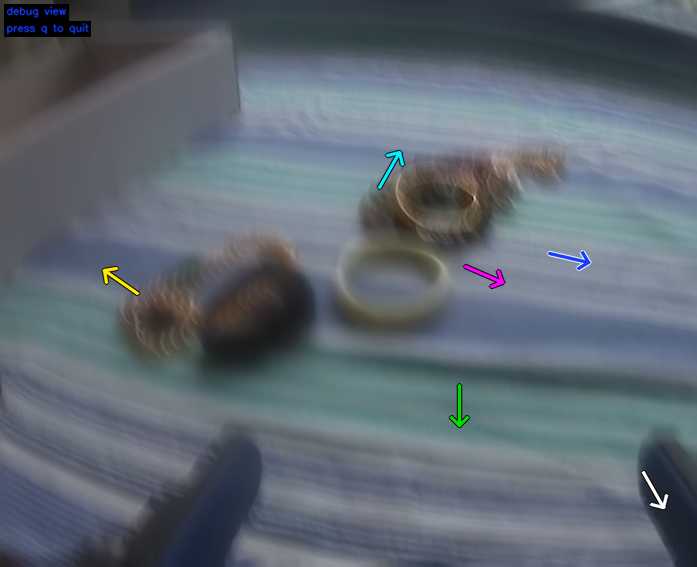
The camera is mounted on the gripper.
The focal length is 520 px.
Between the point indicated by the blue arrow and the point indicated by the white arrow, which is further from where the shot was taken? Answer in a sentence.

The farther one is the point indicated by the blue arrow.

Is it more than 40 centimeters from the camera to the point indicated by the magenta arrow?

no

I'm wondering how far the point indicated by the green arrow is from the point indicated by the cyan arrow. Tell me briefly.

29.9 centimeters or so.

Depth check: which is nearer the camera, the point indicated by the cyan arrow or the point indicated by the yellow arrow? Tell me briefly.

Closer: the point indicated by the yellow arrow

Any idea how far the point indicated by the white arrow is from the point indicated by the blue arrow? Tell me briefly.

roughly 26.9 centimeters

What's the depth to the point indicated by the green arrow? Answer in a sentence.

It's about 23.8 centimeters away.

